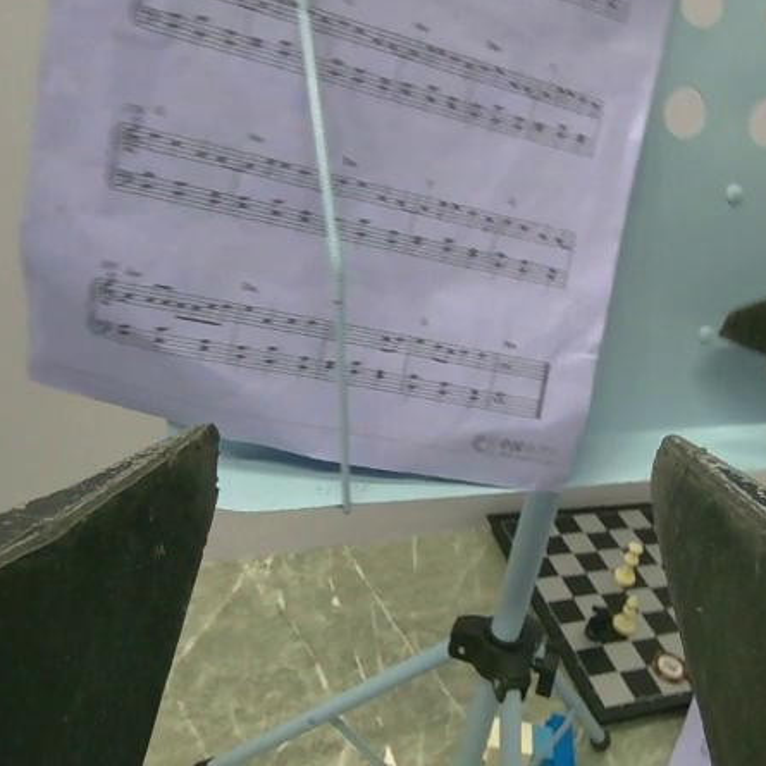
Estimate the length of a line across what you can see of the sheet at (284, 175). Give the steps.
Actual span ≈ 20.8 cm
Endpoints: (34, 145), (624, 217)
Apparent span = sqrt((624 - 34)^2 + (217 - 145)^2) = 594 px
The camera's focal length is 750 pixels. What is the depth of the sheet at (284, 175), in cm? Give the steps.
Distance from the camera = focal length * actual span / apparent span = 750 * 20.8 / 594 = 26.3 cm
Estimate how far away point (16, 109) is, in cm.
59.1
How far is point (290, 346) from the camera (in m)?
0.273
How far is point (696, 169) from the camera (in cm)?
31.3
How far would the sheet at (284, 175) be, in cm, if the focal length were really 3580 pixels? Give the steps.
Distance from the camera = focal length * actual span / apparent span = 3580 * 20.8 / 594 = 125.4 cm
